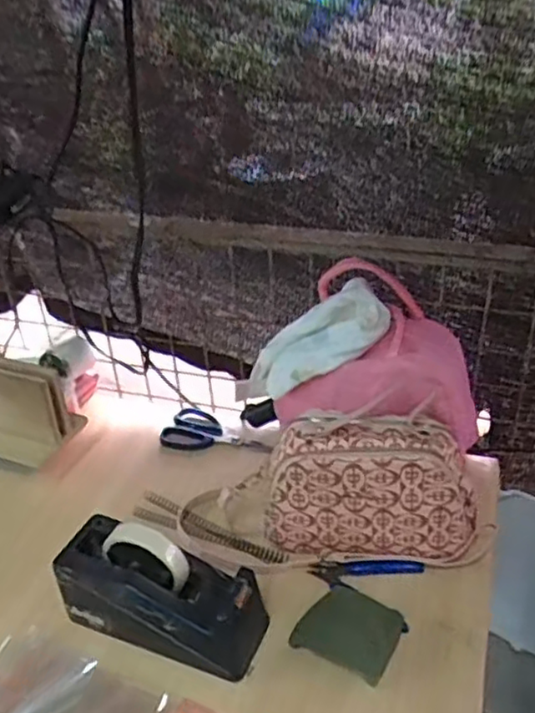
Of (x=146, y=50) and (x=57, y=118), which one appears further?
(x=57, y=118)

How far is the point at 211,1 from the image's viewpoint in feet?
2.476

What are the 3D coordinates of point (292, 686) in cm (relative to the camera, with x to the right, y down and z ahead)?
(2.5, 32.8, 65.7)

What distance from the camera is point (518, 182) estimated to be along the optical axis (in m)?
0.820

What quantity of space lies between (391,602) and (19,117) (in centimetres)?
79.0

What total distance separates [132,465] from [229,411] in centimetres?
19.2

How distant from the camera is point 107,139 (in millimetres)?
867

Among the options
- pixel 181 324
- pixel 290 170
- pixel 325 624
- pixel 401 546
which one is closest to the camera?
pixel 325 624

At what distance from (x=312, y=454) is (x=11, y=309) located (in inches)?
26.50

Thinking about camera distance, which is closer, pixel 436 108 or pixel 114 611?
pixel 114 611

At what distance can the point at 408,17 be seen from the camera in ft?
2.474

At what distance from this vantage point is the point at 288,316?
94.5 cm

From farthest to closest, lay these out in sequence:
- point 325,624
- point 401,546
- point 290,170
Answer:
point 290,170 > point 401,546 > point 325,624

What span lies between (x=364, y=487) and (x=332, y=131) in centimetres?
42.7

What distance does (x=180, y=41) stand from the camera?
781 mm

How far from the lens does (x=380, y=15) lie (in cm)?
74.5

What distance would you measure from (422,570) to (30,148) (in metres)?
0.774

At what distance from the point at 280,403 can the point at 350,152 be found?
1.082 ft

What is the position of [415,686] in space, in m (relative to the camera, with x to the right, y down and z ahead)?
(0.146, 0.327, 0.651)

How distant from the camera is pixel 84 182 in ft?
3.073

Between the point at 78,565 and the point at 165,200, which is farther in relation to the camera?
the point at 165,200

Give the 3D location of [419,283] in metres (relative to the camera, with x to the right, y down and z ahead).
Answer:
(0.200, -0.096, 0.862)

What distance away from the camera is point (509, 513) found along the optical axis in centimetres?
95.7
